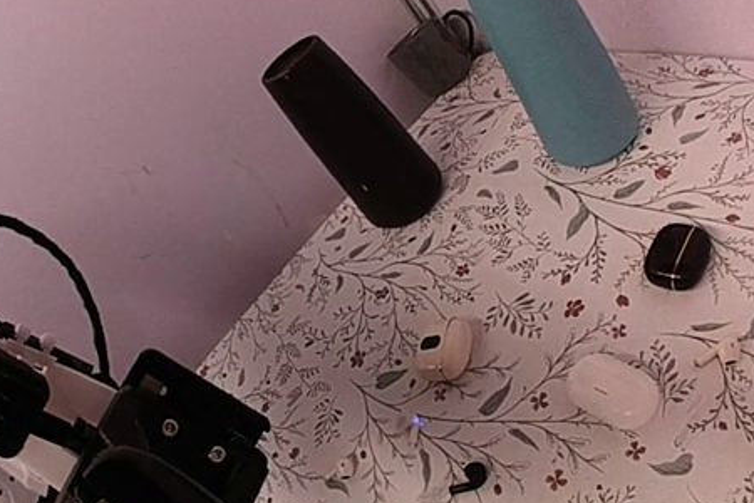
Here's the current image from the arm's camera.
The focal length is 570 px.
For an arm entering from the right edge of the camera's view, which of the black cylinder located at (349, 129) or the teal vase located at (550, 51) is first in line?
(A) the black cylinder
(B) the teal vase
B
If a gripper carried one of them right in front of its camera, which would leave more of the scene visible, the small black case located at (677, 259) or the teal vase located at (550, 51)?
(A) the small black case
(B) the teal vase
A
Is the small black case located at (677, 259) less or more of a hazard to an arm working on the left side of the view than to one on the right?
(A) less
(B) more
A
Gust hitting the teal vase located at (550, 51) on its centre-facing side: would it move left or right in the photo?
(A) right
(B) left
A
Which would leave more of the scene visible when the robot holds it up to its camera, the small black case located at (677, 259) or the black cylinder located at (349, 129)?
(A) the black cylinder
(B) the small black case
B
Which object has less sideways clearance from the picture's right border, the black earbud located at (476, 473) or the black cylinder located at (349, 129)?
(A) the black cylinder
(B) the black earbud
B
